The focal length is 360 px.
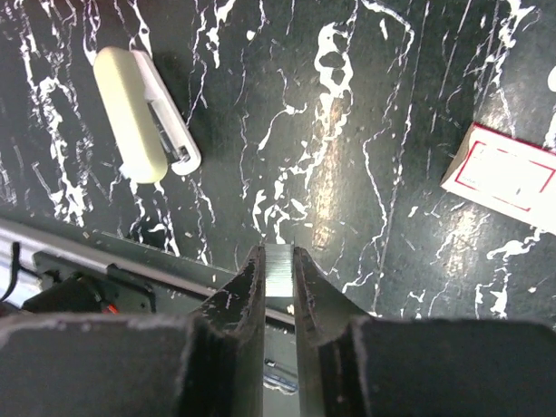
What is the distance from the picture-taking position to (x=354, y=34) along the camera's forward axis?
216 mm

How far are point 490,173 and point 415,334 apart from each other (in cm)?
19.8

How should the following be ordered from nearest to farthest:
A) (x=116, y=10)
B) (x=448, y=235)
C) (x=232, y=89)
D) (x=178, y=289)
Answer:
(x=448, y=235) < (x=232, y=89) < (x=116, y=10) < (x=178, y=289)

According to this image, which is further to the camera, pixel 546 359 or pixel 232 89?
pixel 232 89

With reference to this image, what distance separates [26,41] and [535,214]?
449 mm

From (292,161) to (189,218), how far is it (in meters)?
0.121

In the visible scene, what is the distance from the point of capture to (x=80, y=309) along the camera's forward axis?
393 mm

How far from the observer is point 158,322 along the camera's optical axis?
0.034m

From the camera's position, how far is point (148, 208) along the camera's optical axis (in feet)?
1.140

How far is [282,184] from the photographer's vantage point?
0.892ft

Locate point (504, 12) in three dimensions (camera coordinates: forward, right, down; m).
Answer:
(0.180, 0.117, -0.102)

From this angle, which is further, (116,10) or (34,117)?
(34,117)

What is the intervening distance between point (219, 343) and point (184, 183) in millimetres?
287

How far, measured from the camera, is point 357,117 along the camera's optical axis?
0.231m

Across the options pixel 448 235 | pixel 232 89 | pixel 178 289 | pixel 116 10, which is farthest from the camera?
pixel 178 289

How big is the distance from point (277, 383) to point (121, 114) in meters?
0.274

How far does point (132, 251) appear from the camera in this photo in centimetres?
39.3

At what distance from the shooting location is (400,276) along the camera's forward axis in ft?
0.830

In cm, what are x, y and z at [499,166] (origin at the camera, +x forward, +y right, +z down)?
(19.3, 12.3, -2.3)

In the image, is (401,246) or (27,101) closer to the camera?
(401,246)

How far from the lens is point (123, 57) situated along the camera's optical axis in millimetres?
265

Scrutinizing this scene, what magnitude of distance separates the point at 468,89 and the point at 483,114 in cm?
1.7

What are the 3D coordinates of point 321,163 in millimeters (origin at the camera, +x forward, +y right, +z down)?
(253, 31, -32)
